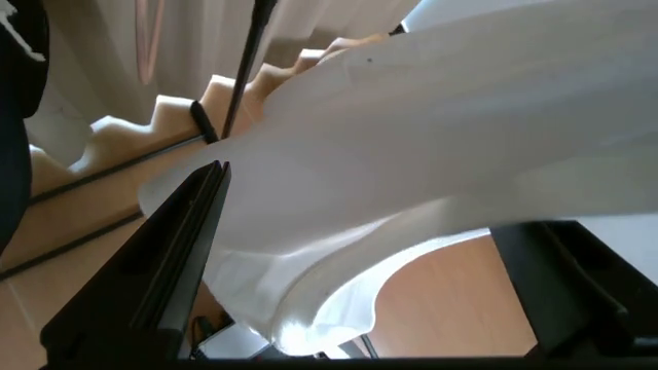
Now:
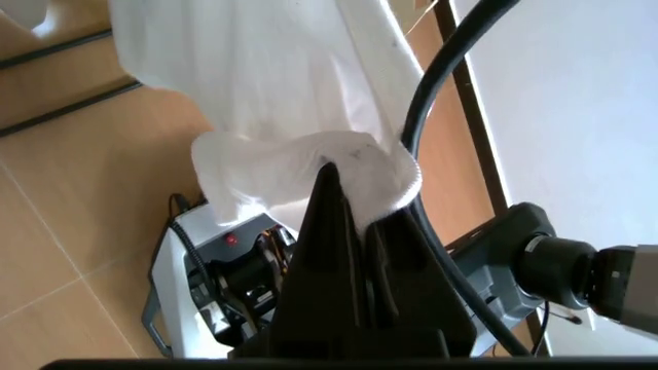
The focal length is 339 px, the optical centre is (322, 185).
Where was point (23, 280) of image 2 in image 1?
out of view
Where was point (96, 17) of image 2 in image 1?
[127, 151]
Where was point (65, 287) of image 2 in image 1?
out of view
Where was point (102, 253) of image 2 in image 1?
out of view
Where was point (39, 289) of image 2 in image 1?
out of view
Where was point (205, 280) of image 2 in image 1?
out of view
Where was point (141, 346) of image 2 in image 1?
out of view
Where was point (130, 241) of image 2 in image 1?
out of view
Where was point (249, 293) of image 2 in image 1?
out of view
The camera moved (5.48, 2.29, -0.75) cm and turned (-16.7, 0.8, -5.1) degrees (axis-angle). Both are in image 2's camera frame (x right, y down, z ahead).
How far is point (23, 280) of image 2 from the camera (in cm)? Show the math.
Same point in image 1: out of view, so can't triangulate
Depth by eye ≈ 98.1 cm
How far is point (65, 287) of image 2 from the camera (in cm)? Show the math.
Same point in image 1: out of view, so can't triangulate
Depth by eye ≈ 102.1 cm
